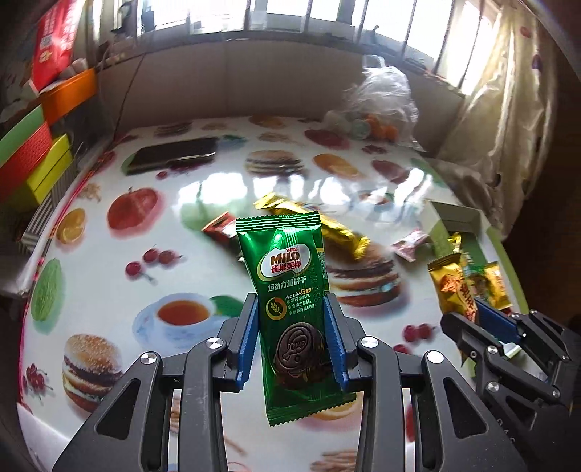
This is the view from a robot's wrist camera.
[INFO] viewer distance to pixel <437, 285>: 13 centimeters
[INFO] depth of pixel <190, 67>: 36 centimeters
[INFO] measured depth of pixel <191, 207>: 26 centimeters
